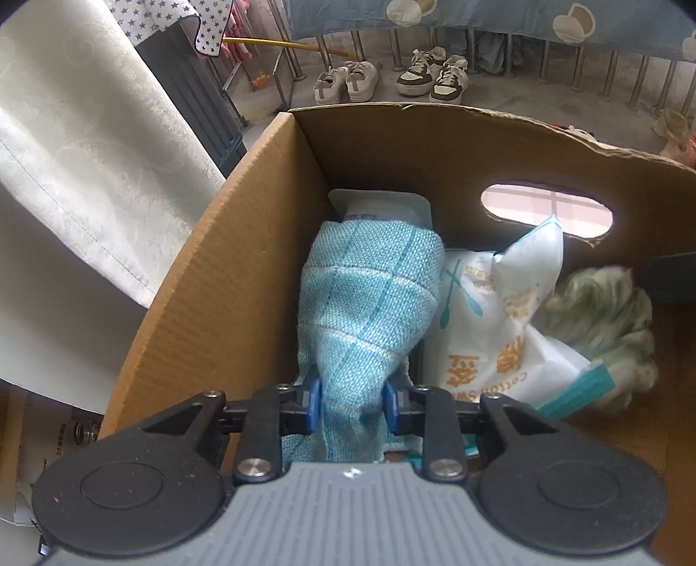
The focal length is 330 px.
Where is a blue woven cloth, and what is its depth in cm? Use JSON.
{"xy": [370, 301], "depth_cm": 13.6}
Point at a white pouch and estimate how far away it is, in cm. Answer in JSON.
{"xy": [500, 305], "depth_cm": 14.6}
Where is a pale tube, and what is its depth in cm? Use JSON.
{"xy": [379, 207], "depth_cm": 17.8}
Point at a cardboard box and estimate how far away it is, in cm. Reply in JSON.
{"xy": [226, 279], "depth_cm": 14.7}
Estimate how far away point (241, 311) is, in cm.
16.0
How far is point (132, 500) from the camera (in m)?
0.042
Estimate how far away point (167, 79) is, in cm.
53.4
